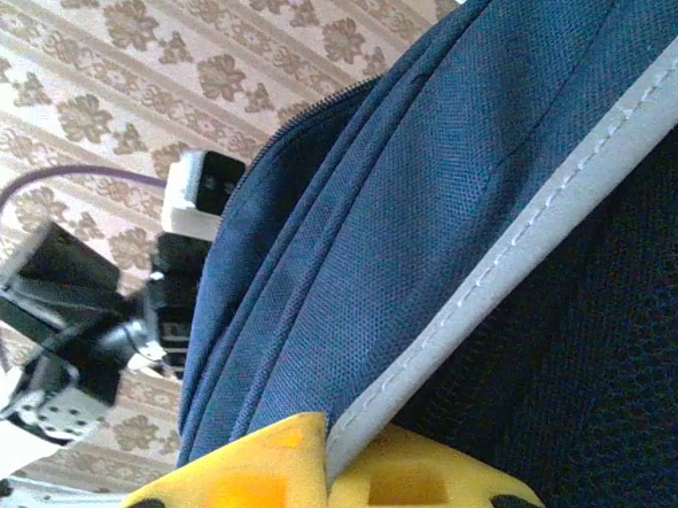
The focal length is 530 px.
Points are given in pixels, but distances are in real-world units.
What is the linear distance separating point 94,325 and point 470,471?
32.6cm

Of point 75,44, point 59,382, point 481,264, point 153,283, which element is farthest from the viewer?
point 75,44

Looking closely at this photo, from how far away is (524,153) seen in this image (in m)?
0.096

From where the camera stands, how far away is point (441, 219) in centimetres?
9.9

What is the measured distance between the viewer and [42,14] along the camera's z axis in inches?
25.02

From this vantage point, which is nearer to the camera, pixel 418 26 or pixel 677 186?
pixel 677 186

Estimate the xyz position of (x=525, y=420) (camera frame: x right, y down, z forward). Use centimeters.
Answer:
(3.8, 3.4, 11.0)

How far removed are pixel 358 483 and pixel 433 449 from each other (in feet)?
0.044

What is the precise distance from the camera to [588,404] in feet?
0.357

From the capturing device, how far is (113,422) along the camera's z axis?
826 millimetres

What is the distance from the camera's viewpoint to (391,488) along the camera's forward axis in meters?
0.073

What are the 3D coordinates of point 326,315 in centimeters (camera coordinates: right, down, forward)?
(-0.3, 1.2, 10.7)

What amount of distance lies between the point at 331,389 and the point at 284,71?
0.738 metres

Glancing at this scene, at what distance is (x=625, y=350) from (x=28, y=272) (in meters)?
0.317

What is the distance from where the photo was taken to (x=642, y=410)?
0.349ft

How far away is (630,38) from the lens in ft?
0.304

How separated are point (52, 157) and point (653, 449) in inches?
29.75

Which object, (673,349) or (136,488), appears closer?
(673,349)

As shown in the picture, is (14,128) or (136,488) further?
(136,488)

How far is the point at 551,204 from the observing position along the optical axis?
0.264ft

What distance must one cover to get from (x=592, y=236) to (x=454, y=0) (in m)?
0.839

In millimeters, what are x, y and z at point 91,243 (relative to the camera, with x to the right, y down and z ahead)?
(-358, -15, 740)

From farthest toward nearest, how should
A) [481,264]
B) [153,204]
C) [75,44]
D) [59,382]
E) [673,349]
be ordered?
[153,204], [75,44], [59,382], [673,349], [481,264]
